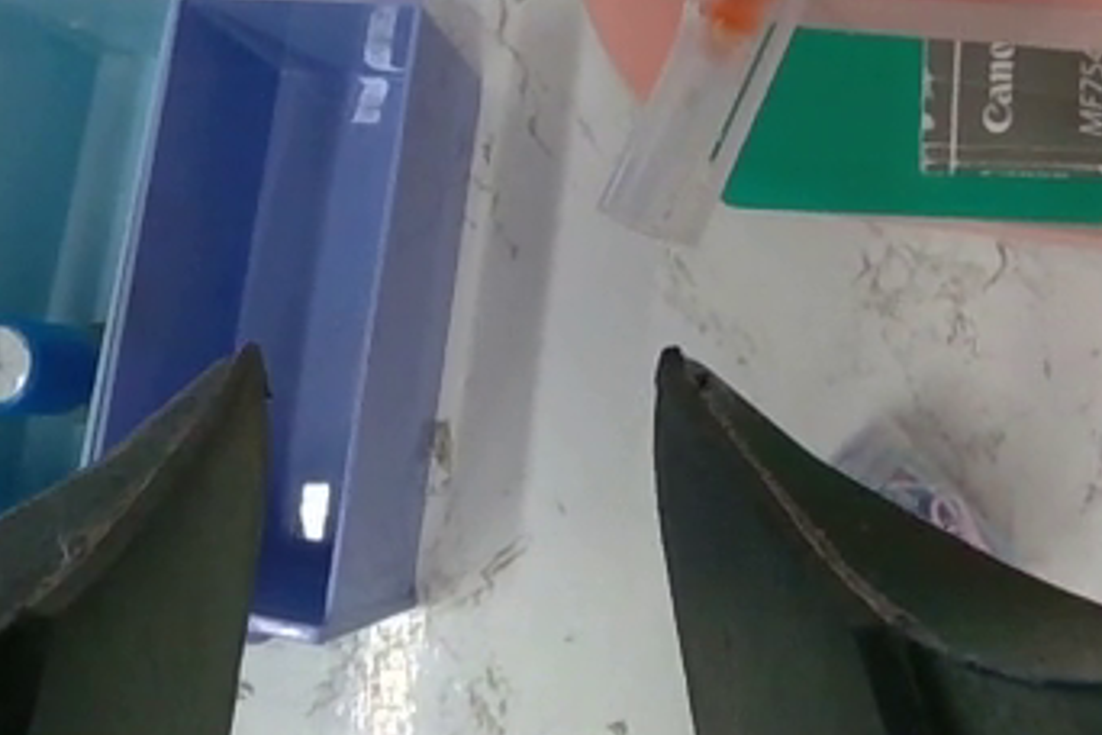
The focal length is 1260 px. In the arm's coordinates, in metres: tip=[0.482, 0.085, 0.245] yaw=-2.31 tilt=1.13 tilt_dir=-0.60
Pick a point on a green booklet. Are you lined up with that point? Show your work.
Green booklet: at (878, 127)
Going straight down, the gripper lands at: (696, 467)
Error right in the image ≈ 0.056 m
Error up in the image ≈ 0.085 m
Image right, in the arm's axes = (cos(yaw), sin(yaw)) = (cos(-2.31), sin(-2.31)) = (-0.674, -0.739)
Image up, in the arm's axes = (-sin(yaw), cos(yaw)) = (0.739, -0.674)
Move = error right × image right + error up × image up = 0.056 × (-0.674, -0.739) + 0.085 × (0.739, -0.674) = (0.025, -0.099) m
Target = tip + move = (0.482, 0.085) + (0.025, -0.099) = (0.507, -0.014) m
Length of the move = √(0.025² + (-0.099)²) = 0.102 m
Lined up (within 0.02 m)? 0.102 ≥ 0.02, so no
